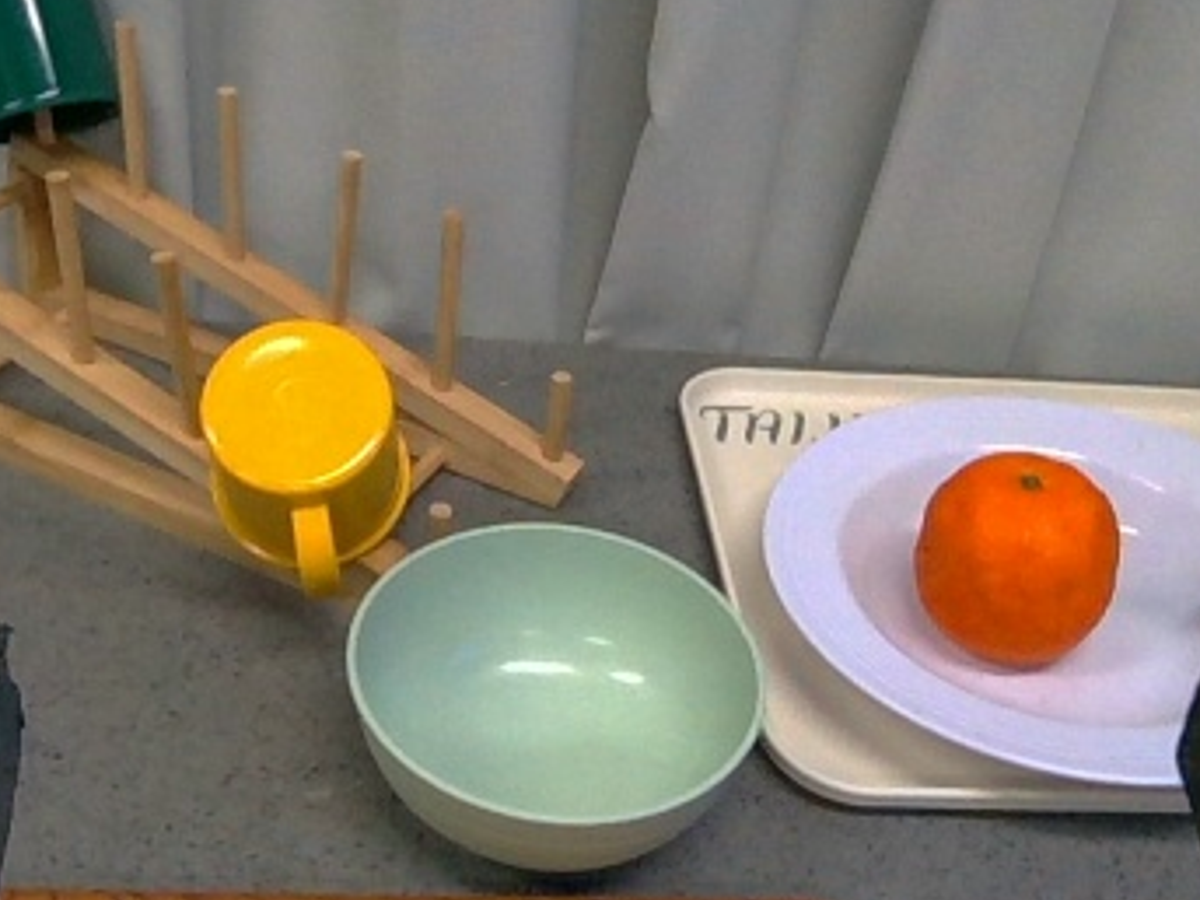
1. Give your best guess for how wide the orange is.
A: 0.114 metres
B: 0.068 metres
C: 0.189 metres
D: 0.041 metres
B
2. camera to the dark green mug distance pls
A: 1.132 metres
B: 0.354 metres
C: 0.633 metres
D: 2.026 metres
C
